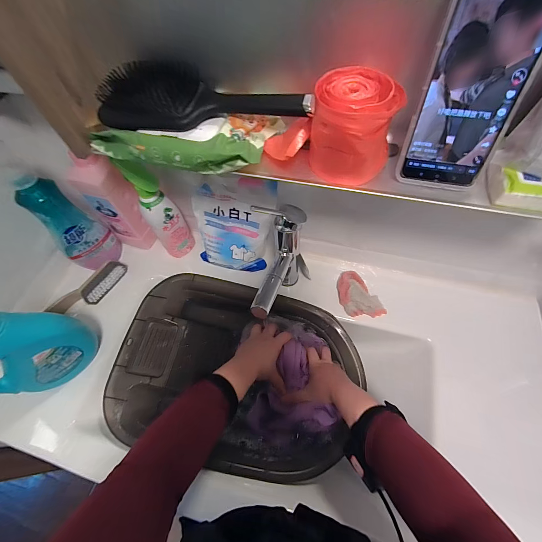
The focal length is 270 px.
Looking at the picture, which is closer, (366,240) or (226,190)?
(226,190)

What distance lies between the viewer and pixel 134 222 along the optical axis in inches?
23.38

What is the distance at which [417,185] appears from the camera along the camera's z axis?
11.58 inches

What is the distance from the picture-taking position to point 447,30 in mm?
228

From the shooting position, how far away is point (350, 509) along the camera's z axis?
456 mm

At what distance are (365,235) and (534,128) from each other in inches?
15.41

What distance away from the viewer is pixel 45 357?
17.42 inches

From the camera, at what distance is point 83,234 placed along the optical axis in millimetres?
553

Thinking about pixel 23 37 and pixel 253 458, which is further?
pixel 253 458

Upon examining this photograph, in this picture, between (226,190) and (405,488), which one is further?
(226,190)

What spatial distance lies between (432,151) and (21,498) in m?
2.07

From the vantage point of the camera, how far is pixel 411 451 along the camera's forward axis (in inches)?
12.07

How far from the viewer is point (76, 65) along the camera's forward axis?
330mm

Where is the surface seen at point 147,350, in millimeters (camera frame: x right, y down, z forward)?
(-246, 159, 536)

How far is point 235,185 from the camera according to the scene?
1.600 ft

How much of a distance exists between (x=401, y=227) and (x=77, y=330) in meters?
0.66

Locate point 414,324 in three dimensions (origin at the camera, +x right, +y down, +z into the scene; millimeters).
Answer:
(314, 118, 585)

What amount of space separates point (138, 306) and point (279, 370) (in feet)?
1.07

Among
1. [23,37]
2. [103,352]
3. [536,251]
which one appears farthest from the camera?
[103,352]

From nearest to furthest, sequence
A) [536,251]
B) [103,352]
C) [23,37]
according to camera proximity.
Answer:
[23,37], [536,251], [103,352]

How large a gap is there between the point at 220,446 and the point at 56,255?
550 mm

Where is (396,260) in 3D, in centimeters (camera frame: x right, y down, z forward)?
(28.0, -2.3, 60.1)

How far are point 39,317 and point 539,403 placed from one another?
838 millimetres
